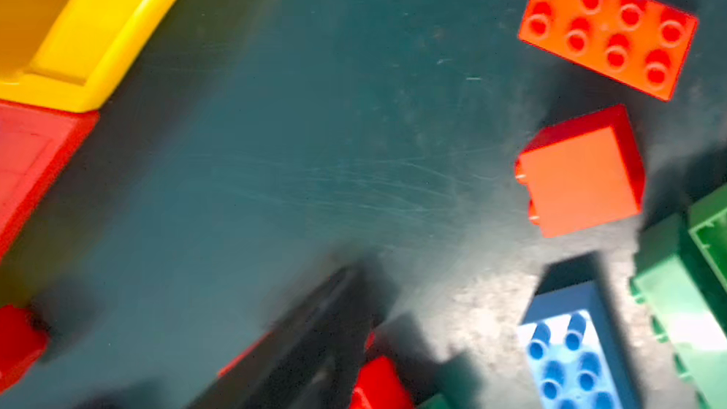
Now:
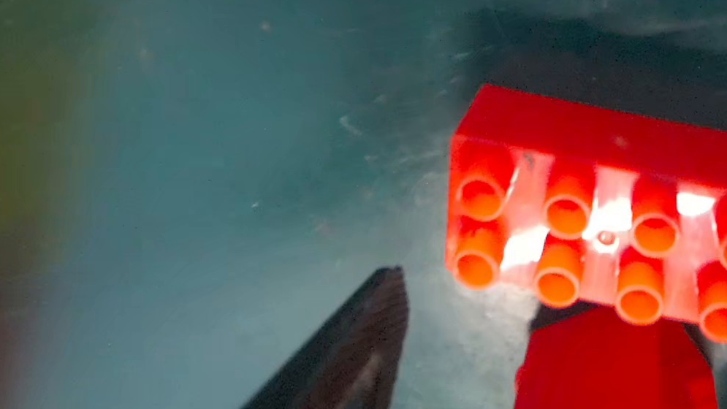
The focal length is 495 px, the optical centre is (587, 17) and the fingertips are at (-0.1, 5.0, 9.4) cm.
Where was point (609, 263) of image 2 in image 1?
[604, 36]
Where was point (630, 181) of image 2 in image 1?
out of view
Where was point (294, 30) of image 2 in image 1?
out of view
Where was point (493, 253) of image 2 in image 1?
[548, 19]
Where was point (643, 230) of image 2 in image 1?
[623, 15]
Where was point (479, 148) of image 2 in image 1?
out of view
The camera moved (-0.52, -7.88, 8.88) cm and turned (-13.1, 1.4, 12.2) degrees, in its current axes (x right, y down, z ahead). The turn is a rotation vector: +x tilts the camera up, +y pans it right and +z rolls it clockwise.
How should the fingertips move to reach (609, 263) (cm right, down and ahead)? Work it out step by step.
Match in image 1: (604, 36)
Lens distortion: small
Corrected for the turn = (604, 36) rotated by (13.1, -1.4, -12.2) degrees = (584, -80)
Shift in y = -80 − 263 = -343 px
Pixels from centre = -80 − 17 = -97 px
Depth = (focal length × move down − pixels from centre × move ahead) / shift = (495 × (-7.88) − (-97) × 8.88) / (-343) = (-3900.6 − (-861.36)) / (-343) = -3039.24 / (-343) = 8.9 cm
Right of the camera ≈ 0.4 cm
Down from the camera ≈ 4.1 cm
Offset = (right, down, depth) − fingertips = (0.4, 4.1, 8.9) − (-0.1, 5.0, 9.4) = (0.5, -0.9, -0.5) cm
Between the fingers? maybe
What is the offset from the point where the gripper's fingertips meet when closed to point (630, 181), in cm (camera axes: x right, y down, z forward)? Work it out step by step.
Match in image 1: out of view, so can't triangulate
Depth ≈ 9.0 cm
Right of the camera ≈ 0.8 cm
Down from the camera ≈ 2.8 cm
Offset = (right, down, depth) − fingertips = (0.8, 2.8, 9.0) − (-0.1, 5.0, 9.4) = (0.9, -2.2, -0.4) cm
Between the fingers? no
